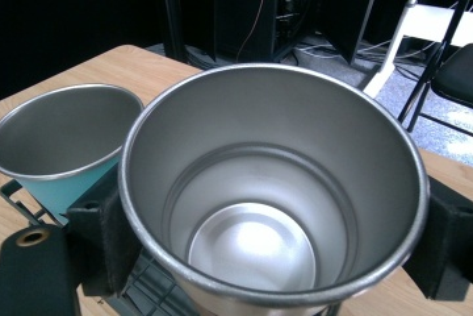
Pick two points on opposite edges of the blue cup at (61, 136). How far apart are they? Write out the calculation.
Real size ~ 8.2 cm
Opposite edges: (21, 185), (106, 84)
Size in the image = sqrt((106 - 21)**2 + (185 - 84)**2) = 132 px
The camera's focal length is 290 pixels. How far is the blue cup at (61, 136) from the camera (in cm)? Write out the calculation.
Depth = focal length * real size / size in the image = 290 * 8.2 / 132 = 18.0 cm
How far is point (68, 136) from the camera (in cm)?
20.1
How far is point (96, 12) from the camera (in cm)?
123.7
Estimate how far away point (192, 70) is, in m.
0.529
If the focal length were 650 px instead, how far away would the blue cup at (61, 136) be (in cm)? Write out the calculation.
Depth = focal length * real size / size in the image = 650 * 8.2 / 132 = 40.4 cm
